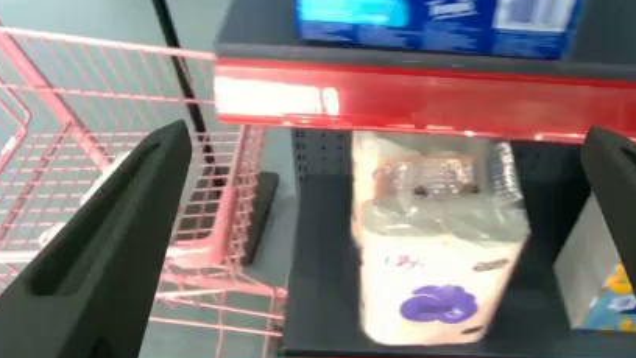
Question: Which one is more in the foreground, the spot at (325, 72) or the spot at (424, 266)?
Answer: spot at (325, 72)

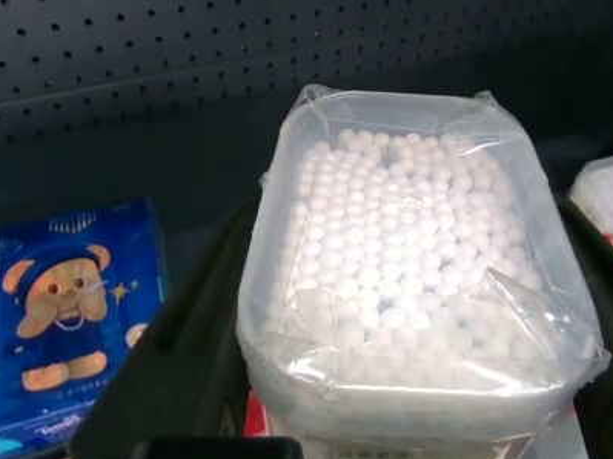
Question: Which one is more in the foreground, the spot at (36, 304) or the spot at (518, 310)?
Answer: spot at (518, 310)

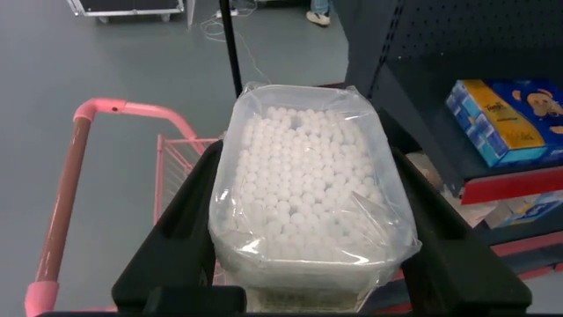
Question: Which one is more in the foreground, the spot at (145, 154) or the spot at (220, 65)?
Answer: spot at (145, 154)

